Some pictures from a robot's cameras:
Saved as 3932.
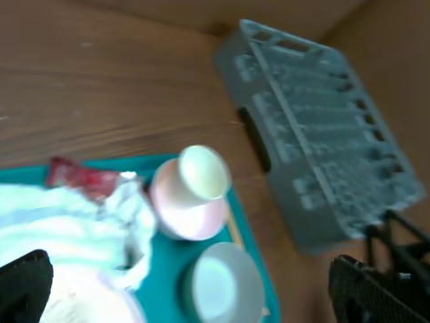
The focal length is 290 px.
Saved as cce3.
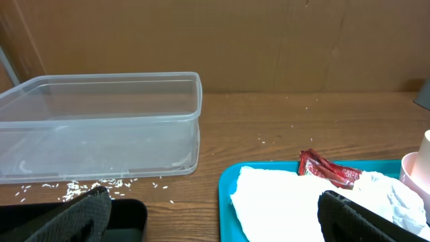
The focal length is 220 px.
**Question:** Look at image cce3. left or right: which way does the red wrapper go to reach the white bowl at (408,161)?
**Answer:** right

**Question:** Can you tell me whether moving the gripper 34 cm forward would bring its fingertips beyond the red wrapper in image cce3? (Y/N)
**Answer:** Y

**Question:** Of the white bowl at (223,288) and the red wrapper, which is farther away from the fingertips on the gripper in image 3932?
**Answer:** white bowl

